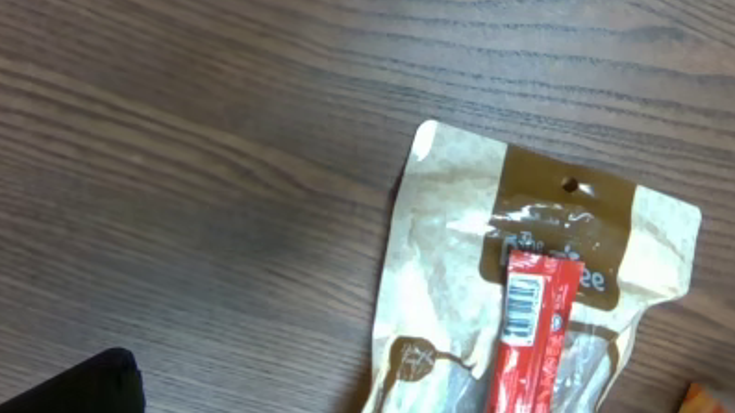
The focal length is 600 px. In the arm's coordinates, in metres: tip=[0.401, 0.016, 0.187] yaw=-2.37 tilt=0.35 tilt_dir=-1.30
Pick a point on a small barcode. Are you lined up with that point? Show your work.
Small barcode: at (523, 304)
Spot straight below the gripper: (377, 180)
Offset right in the picture: about 0.061 m
Offset up in the picture: about -0.051 m
Picture right, in the arm's axes = (cos(yaw), sin(yaw)) = (cos(-2.37), sin(-2.37)) = (-0.717, -0.697)
Picture up, in the arm's axes = (-sin(yaw), cos(yaw)) = (0.697, -0.717)
Move = offset right * picture right + offset up * picture up = 0.061 * (-0.717, -0.697) + (-0.051) * (0.697, -0.717) = (-0.079, -0.006) m
Target = tip + move = (0.401, 0.016) + (-0.079, -0.006) = (0.322, 0.010) m
Length of the move = sqrt((-0.079)^2 + (-0.006)^2) = 0.079 m
Lined up (within 0.02 m)? 0.079 >= 0.02, so no
